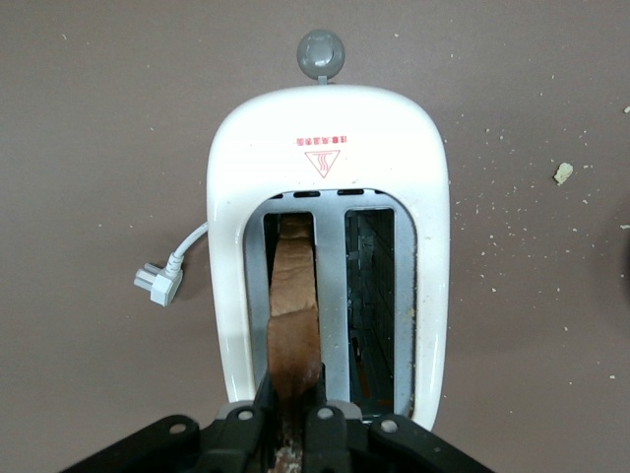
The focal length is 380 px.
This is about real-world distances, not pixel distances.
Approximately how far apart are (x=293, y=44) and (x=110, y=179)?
202 mm

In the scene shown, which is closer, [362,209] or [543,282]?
[362,209]

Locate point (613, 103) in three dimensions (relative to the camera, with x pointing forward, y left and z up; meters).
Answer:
(0.335, -0.262, 0.121)

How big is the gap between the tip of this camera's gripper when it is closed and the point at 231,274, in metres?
0.07

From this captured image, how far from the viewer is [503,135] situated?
0.34 m

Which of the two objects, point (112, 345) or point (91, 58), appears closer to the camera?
point (91, 58)

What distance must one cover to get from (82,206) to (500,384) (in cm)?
45.1

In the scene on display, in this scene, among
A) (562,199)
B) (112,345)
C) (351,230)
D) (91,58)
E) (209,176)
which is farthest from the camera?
(112,345)

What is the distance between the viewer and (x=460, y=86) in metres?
0.33

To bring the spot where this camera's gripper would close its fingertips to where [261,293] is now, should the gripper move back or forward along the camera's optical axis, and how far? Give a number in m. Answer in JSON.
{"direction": "forward", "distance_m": 0.042}

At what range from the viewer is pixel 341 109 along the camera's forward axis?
0.18 meters

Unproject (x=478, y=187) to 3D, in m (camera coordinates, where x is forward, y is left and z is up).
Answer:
(0.351, -0.148, 0.049)

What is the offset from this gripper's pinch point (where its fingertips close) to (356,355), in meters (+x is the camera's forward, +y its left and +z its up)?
(0.066, -0.034, -0.007)

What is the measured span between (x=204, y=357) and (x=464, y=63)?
0.37 meters

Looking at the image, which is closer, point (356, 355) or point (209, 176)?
point (209, 176)

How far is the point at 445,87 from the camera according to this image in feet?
1.08

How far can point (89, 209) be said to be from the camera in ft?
1.15

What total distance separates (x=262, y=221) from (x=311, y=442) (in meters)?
0.12

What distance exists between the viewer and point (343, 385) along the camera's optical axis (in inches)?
8.63

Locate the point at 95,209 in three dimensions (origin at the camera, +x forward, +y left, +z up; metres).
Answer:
(0.350, 0.206, 0.029)

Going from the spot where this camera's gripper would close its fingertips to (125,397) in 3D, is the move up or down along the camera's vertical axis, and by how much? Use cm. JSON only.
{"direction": "down", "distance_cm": 10.1}

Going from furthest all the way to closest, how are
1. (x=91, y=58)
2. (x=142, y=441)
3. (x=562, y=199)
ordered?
(x=562, y=199), (x=91, y=58), (x=142, y=441)

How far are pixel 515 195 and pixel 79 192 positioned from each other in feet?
1.32

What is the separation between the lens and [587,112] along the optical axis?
33.7 cm

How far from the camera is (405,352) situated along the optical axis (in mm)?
212

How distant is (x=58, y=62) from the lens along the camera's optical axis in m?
0.32

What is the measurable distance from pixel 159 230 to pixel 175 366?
0.14 metres
